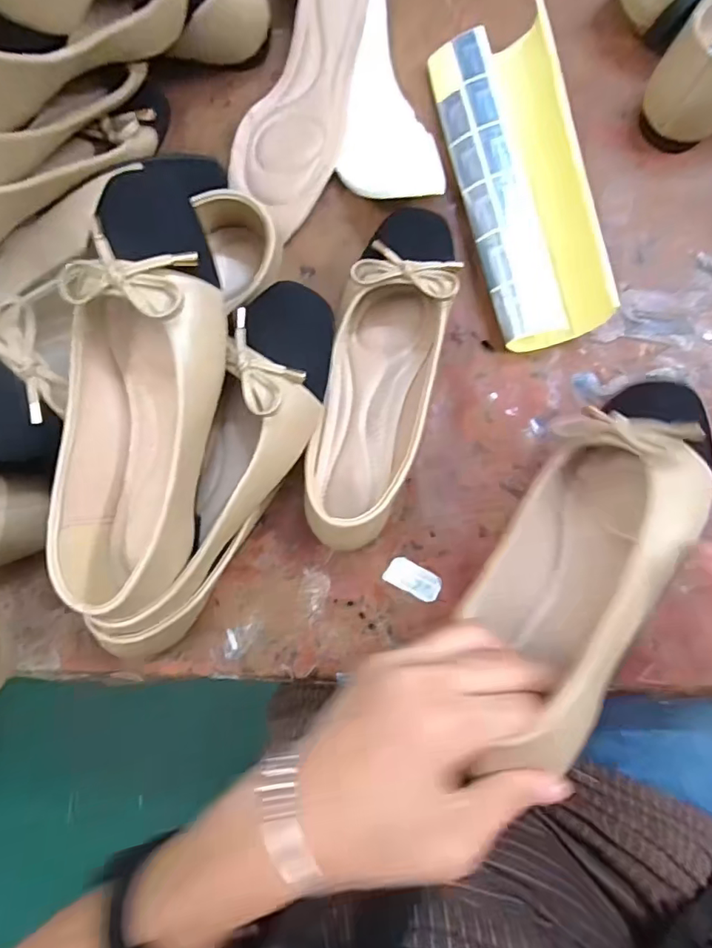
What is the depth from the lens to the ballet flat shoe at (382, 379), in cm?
35.8
